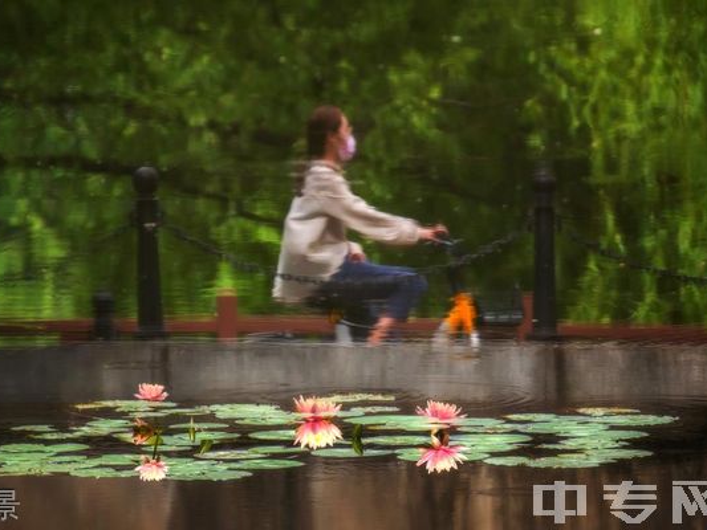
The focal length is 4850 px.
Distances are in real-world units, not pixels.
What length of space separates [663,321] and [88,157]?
143 inches

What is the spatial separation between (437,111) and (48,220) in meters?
2.41

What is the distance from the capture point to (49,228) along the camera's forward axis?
28979 mm

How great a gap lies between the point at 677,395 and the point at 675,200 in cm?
597

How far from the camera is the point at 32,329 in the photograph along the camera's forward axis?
28010mm

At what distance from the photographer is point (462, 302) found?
25.8m

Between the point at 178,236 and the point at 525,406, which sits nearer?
the point at 525,406

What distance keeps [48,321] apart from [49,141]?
1.48m

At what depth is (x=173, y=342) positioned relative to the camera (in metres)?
25.0

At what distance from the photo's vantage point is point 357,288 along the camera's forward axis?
24860 millimetres

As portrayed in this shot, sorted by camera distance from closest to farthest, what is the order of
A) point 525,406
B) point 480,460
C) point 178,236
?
point 480,460 → point 525,406 → point 178,236

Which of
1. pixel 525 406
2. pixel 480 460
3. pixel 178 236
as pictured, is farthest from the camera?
pixel 178 236

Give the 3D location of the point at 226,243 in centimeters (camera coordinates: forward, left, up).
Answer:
(2906, 76, 13)

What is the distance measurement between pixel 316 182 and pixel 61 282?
169 inches

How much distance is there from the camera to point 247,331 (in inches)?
1064

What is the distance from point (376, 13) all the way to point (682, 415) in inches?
354

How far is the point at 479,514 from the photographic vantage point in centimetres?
1448

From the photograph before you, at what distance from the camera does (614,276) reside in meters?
28.9

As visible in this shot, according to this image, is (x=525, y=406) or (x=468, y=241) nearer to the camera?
(x=525, y=406)

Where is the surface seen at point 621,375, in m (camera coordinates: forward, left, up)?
(23.29, -1.29, -0.53)

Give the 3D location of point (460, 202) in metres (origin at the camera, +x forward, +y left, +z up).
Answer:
(28.99, -0.64, 0.38)

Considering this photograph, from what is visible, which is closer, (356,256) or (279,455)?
(279,455)

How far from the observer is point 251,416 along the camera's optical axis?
20077 mm
